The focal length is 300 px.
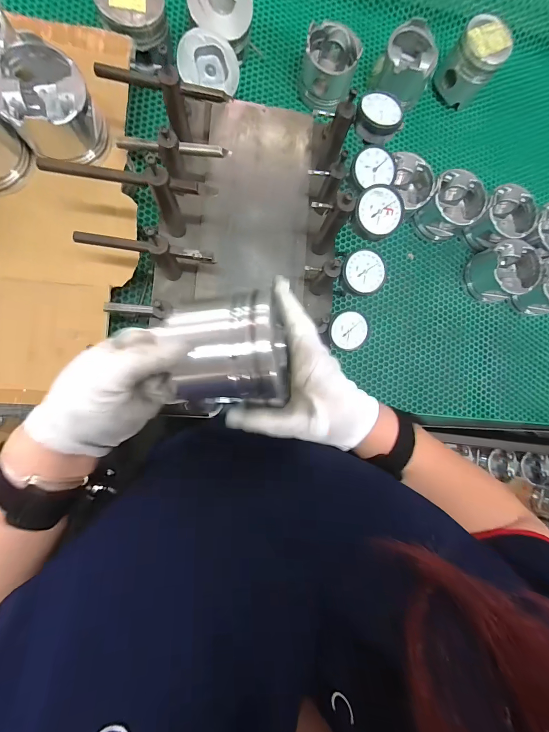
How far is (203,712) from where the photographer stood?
13.0cm

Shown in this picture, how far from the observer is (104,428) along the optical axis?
0.213 m

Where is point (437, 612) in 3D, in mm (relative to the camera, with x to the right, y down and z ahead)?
(81, 123, 149)

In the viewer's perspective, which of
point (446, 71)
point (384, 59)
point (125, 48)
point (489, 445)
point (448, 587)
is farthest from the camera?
point (489, 445)

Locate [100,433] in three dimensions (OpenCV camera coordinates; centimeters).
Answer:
(-12.5, 4.8, 21.6)

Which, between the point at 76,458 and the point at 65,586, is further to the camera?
the point at 76,458

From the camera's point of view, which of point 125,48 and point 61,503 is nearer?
point 61,503

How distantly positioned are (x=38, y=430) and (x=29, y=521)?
8.0 cm

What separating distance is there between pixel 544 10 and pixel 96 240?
110.9 cm

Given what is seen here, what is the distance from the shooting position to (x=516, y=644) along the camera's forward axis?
0.469 ft

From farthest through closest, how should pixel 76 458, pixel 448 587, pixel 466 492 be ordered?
1. pixel 466 492
2. pixel 76 458
3. pixel 448 587

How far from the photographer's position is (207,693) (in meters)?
0.134

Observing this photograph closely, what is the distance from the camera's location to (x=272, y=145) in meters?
0.434

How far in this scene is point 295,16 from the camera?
610 mm

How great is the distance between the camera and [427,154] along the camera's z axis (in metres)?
0.652

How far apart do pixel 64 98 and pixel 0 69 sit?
7.2 cm

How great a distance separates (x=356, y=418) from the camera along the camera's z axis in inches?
10.27

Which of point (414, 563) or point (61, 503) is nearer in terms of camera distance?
point (414, 563)

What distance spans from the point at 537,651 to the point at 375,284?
0.324 meters

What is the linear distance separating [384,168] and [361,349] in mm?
224

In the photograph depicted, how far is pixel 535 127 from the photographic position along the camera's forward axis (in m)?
0.755

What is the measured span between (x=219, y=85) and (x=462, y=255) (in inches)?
22.30

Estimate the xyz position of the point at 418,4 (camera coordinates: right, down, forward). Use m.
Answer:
(0.309, -0.778, 0.644)
